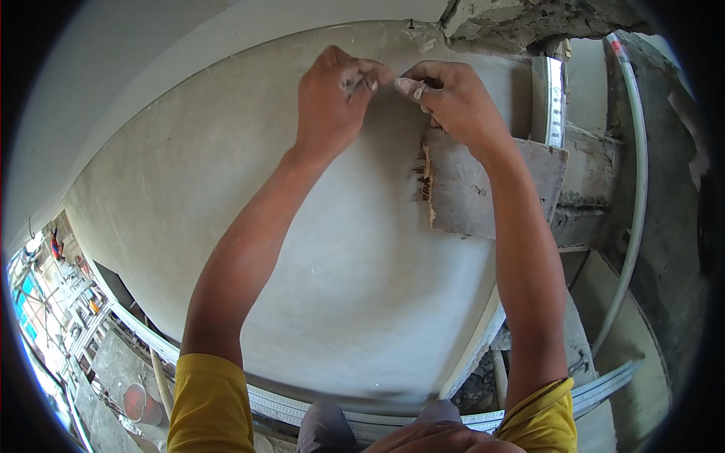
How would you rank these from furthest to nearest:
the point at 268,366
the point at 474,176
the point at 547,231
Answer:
1. the point at 268,366
2. the point at 474,176
3. the point at 547,231

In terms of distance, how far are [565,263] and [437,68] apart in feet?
5.743

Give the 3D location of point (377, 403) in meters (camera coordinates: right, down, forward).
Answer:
(0.067, 0.794, 0.826)

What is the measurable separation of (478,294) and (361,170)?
321mm

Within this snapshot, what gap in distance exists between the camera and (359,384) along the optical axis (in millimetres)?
700

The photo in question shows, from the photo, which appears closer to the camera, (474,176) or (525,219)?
(525,219)

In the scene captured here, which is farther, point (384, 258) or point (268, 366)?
point (268, 366)

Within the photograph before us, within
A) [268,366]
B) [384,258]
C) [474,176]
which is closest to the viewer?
[474,176]

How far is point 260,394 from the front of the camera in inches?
28.44

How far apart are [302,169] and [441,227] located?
0.207 meters

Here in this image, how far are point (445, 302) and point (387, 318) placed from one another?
12.6 centimetres

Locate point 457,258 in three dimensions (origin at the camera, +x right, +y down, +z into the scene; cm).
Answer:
(15.5, 5.1, 35.7)

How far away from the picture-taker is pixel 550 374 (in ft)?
0.477

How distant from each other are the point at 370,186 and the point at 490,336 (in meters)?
0.405

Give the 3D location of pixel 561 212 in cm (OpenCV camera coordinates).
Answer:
(117.5, -8.9, 99.7)

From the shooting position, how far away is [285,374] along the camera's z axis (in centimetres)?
74.5

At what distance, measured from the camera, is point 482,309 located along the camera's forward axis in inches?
16.51

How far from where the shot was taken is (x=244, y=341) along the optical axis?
2.143 ft

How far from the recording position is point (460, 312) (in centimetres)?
42.5

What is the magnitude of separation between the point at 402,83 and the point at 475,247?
10.60 inches

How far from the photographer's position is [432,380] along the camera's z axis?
635 millimetres

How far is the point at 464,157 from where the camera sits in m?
0.259
